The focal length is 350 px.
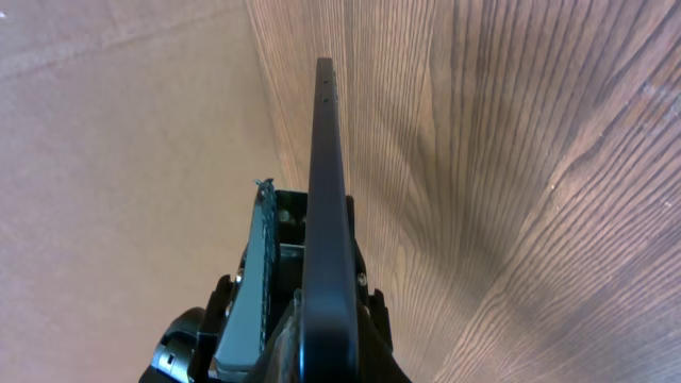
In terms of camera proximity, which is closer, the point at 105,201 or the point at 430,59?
the point at 430,59

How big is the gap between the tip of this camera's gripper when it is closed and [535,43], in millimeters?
217

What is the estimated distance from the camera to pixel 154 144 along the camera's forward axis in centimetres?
41.8

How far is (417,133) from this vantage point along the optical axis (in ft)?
1.095

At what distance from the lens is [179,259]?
0.540 metres

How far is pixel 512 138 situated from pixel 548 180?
4.2 centimetres

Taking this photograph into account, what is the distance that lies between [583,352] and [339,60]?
381mm

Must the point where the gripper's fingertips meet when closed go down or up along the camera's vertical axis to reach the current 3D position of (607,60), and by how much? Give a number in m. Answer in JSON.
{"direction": "up", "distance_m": 0.110}

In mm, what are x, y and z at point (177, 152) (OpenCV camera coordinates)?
(-207, -49, 445)

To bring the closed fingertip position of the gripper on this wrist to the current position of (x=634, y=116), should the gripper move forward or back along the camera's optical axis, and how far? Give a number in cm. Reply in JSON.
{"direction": "forward", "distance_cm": 10.7}

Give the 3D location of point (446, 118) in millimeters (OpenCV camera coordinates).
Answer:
(95, -62, 299)

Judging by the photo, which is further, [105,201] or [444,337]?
[444,337]

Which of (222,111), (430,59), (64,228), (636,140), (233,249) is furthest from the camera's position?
(233,249)

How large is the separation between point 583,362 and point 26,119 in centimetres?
58.8

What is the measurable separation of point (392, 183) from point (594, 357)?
0.863 ft

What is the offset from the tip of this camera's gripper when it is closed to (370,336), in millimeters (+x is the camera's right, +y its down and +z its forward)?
(7, -5, -25)

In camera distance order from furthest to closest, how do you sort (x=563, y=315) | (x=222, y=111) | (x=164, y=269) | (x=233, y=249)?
(x=233, y=249), (x=164, y=269), (x=222, y=111), (x=563, y=315)

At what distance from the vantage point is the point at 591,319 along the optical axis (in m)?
0.310

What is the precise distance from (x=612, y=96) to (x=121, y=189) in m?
0.479

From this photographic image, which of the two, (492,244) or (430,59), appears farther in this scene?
(492,244)

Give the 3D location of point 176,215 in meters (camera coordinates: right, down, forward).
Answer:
(-0.231, 0.036, 0.493)

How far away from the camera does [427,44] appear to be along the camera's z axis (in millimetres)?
272

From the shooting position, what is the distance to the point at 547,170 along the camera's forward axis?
0.260 metres

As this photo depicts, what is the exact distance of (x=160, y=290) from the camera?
0.542m

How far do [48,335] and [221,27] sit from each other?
44.5cm

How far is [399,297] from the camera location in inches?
22.18

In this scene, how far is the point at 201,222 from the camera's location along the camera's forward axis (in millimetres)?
536
